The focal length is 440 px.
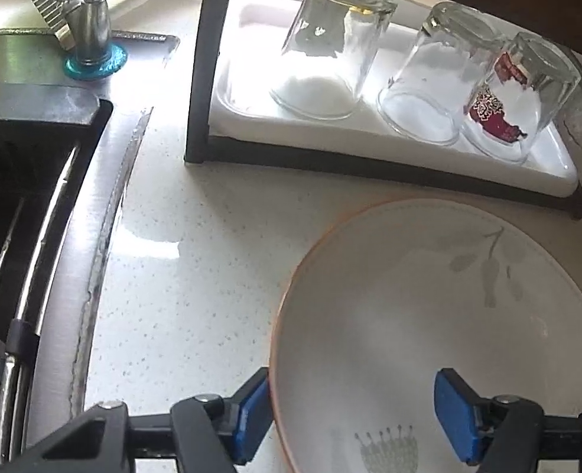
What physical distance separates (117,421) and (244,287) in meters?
0.12

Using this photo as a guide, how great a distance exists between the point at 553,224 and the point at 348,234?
19.0cm

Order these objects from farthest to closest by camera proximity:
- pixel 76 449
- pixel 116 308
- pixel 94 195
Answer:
pixel 94 195
pixel 116 308
pixel 76 449

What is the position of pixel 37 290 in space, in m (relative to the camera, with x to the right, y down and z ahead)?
(-0.123, 0.022, 0.187)

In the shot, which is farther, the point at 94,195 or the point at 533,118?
the point at 533,118

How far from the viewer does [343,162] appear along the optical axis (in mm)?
248

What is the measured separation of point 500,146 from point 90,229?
0.26 m

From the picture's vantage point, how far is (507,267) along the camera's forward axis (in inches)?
8.54

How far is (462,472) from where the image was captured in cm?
16.8

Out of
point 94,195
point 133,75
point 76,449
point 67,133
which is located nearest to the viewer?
point 76,449

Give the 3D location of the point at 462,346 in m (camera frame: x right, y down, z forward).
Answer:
(0.087, 0.056, 0.209)

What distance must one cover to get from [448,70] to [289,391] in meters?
0.23

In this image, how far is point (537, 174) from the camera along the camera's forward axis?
0.885 ft

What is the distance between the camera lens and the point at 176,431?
8.5 centimetres

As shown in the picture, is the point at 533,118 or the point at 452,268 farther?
the point at 533,118

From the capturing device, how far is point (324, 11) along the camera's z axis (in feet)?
0.76

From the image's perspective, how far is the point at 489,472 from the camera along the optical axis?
6.3 centimetres

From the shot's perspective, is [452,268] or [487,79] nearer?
[452,268]

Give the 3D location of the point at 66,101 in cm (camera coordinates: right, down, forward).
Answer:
(-14.1, -8.4, 23.9)

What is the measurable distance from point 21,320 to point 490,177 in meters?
0.28

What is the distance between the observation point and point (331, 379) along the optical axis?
177 mm

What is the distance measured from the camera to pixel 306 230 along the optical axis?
0.23 m

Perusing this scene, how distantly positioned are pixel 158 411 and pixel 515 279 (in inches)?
7.45
